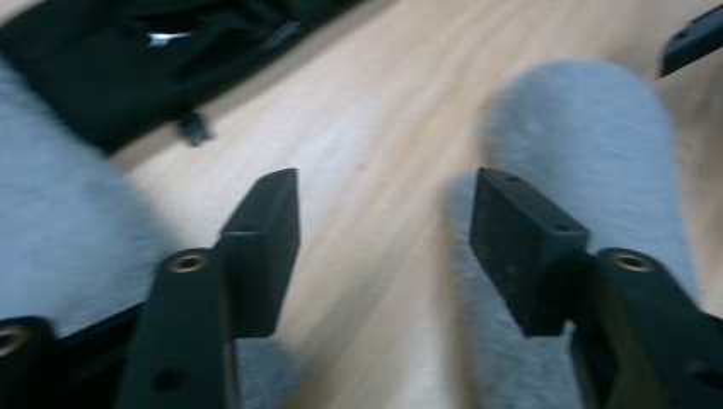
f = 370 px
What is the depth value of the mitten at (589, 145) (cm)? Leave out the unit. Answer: 15
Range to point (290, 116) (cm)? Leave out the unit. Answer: 18
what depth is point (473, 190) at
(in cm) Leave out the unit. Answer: 17
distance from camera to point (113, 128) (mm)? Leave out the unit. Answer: 152
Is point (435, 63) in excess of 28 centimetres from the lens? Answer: nope
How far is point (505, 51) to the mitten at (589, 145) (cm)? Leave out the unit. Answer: 9
